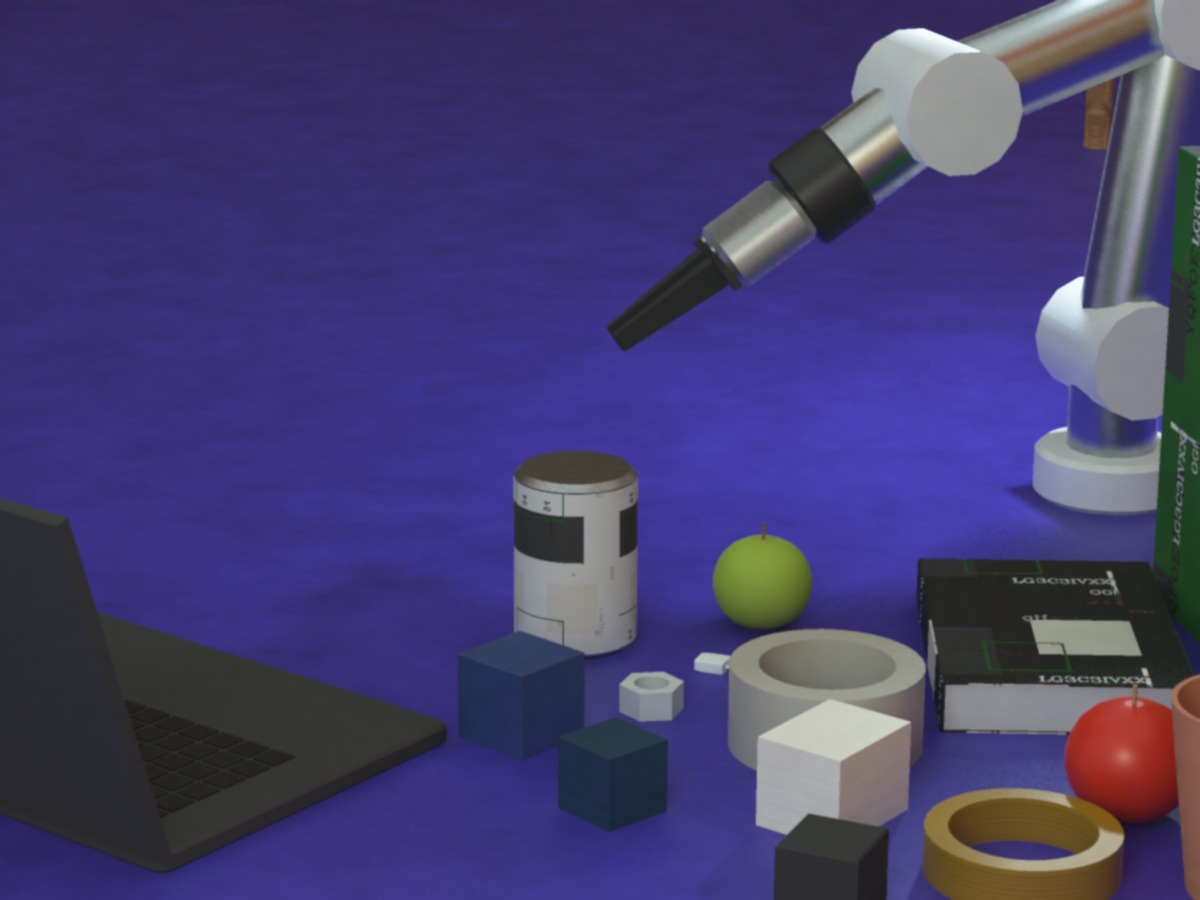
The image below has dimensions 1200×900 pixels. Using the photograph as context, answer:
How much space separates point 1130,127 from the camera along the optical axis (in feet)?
6.801

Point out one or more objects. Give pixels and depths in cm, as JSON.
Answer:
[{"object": "book", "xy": [1042, 641], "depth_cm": 180.7}]

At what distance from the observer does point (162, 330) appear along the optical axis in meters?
2.559

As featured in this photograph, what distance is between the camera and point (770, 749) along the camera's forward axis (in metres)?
1.614

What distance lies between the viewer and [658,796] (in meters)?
1.642

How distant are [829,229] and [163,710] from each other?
21.17 inches

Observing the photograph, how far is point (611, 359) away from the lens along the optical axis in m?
2.482

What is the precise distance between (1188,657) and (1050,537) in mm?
224

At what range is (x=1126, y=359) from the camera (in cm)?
208.7

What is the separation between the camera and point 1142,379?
2.096 m

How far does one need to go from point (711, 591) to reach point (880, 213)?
106.6cm

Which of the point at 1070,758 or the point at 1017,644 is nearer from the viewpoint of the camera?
the point at 1070,758

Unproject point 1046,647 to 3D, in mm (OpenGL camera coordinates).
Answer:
(257, -114, -1798)

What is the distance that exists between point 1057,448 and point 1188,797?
0.638 meters

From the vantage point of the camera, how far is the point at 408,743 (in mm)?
1707

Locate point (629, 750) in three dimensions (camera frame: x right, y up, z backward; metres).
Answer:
(0.015, -0.156, -1.623)

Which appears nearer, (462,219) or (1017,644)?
(1017,644)

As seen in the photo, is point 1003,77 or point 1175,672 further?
point 1003,77
